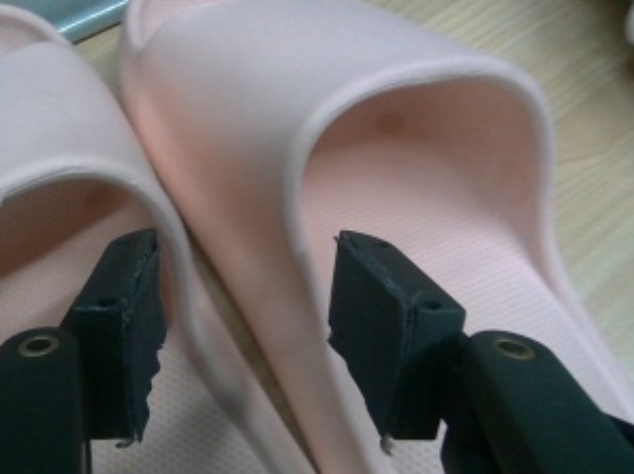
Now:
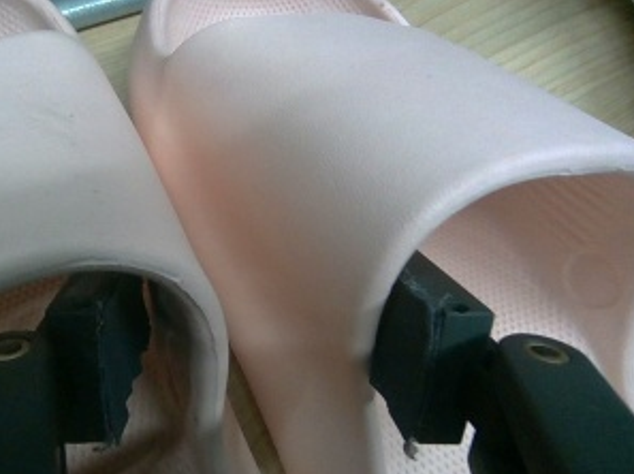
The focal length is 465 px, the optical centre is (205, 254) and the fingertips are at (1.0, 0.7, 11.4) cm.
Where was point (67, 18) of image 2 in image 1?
[65, 34]
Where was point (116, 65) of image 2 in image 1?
[109, 67]
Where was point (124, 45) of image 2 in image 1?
[113, 50]
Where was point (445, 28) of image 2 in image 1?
out of view
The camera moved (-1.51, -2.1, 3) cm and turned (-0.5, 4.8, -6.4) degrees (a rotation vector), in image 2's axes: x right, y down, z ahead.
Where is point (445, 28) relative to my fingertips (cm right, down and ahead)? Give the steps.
In image 1: out of view, so can't triangulate
Estimated depth ~ 20.9 cm
Right of the camera ~ 10.9 cm
Down from the camera ~ -10.3 cm
From the fingertips = (right, down, depth) - fingertips = (10.9, -10.3, 20.9) - (1.0, 0.7, 11.4) = (9.9, -11.0, 9.5) cm
Is that point where the fingertips would close? no
